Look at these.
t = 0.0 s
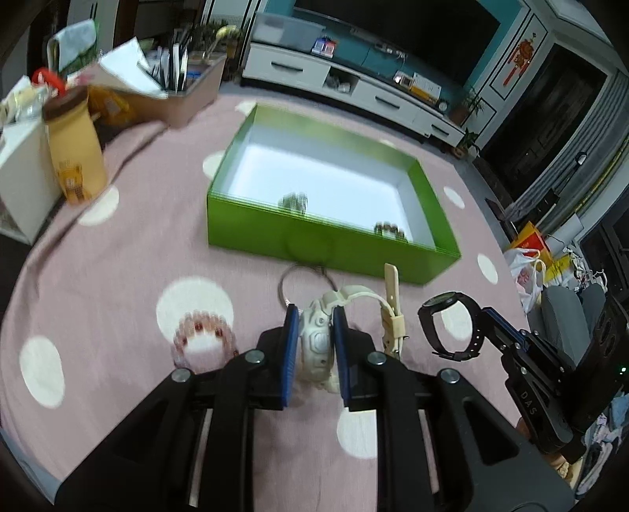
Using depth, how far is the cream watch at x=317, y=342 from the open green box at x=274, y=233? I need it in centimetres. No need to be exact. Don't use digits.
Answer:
twelve centimetres
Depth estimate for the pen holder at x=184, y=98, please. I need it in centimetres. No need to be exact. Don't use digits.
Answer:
twenty-eight centimetres
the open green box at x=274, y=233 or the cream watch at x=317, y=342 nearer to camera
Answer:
the cream watch
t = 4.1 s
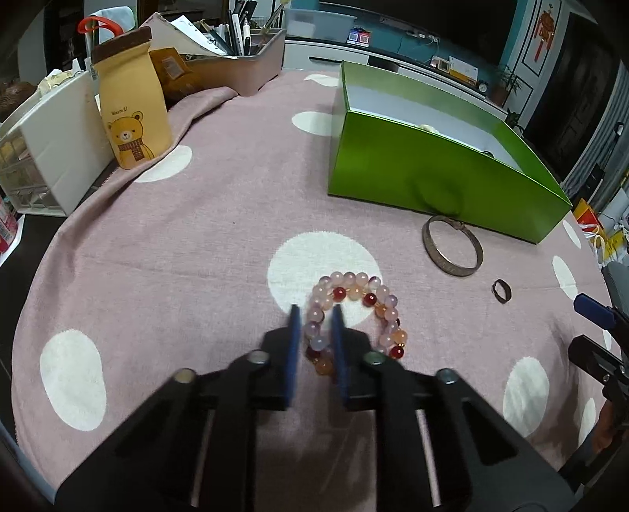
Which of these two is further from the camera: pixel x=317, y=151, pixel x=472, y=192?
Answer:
pixel x=317, y=151
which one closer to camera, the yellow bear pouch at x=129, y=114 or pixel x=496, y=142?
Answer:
the yellow bear pouch at x=129, y=114
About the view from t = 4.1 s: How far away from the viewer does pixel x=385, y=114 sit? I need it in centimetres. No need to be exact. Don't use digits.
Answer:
thirty-one centimetres
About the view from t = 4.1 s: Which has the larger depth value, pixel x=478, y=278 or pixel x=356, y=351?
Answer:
pixel x=478, y=278
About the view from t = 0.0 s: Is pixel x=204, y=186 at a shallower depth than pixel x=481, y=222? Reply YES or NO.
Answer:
YES
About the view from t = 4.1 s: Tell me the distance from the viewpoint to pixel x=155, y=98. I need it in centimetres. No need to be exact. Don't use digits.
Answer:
sixteen centimetres
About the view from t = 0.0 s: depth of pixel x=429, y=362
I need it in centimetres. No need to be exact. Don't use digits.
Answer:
twenty-four centimetres
